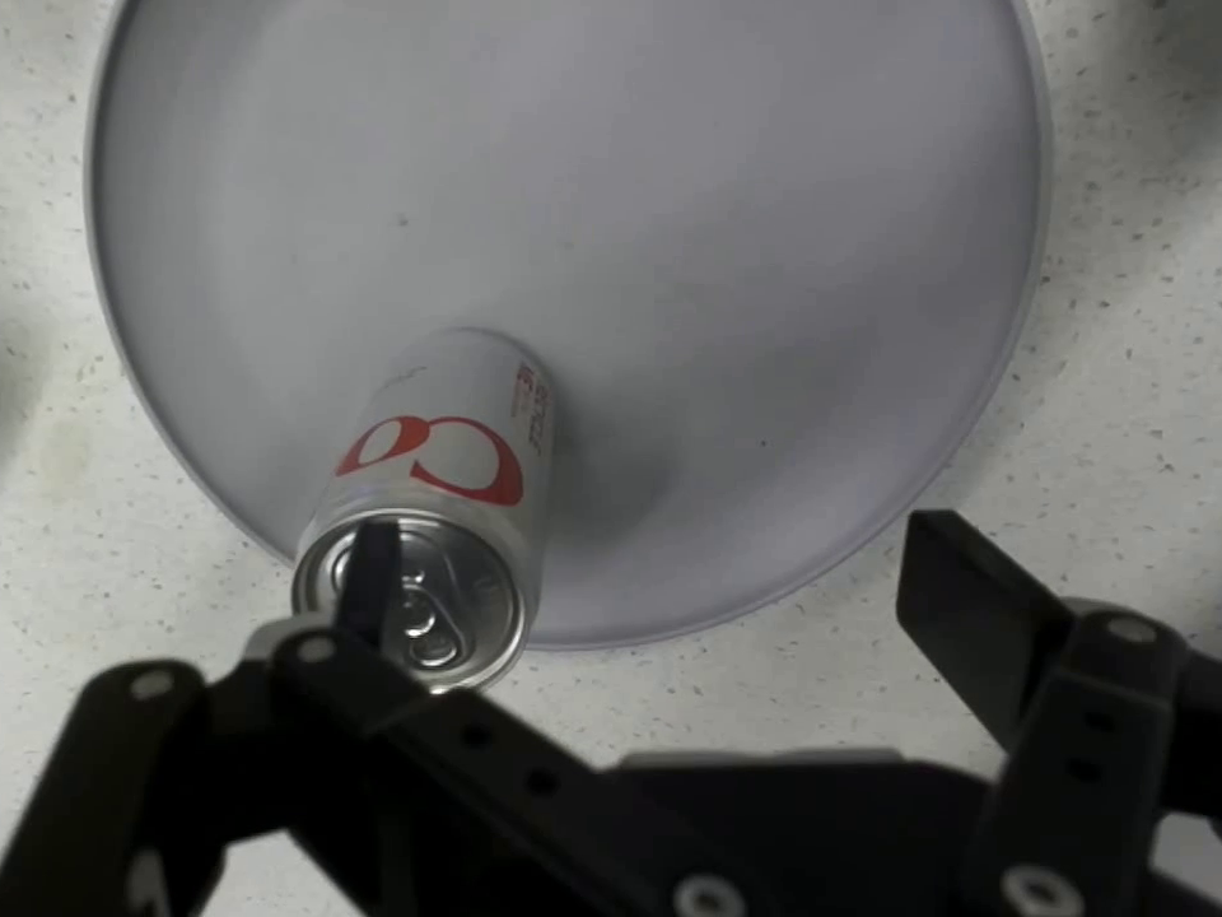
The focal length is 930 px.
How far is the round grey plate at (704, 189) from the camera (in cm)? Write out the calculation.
Real size ~ 26.3 cm
Edges: (112, 324), (1020, 324)
Size in the image = 1020 - 112 = 908 px
Distance from the camera = focal length * real size / size in the image = 930 * 26.3 / 908 = 26.9 cm
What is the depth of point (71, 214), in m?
0.280
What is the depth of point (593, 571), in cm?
31.1
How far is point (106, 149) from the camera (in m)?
0.263
